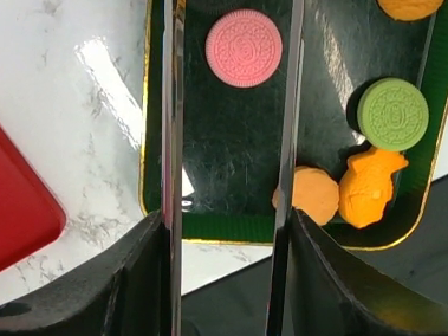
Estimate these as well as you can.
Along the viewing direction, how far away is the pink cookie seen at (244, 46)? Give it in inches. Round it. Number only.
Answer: 11
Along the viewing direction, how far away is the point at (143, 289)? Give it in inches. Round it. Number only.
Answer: 4
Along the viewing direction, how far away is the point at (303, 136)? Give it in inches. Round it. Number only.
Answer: 12
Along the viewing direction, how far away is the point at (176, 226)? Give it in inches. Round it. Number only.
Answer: 6
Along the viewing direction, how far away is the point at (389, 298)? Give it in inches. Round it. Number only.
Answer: 3
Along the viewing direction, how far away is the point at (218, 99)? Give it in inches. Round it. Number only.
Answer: 11
